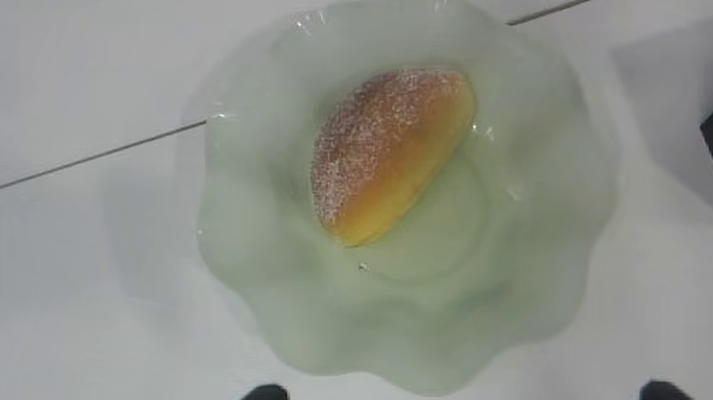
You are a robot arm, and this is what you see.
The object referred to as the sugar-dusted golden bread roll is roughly eleven centimetres long.
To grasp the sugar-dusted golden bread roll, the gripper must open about six centimetres.
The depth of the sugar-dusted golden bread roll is thirty-six centimetres.
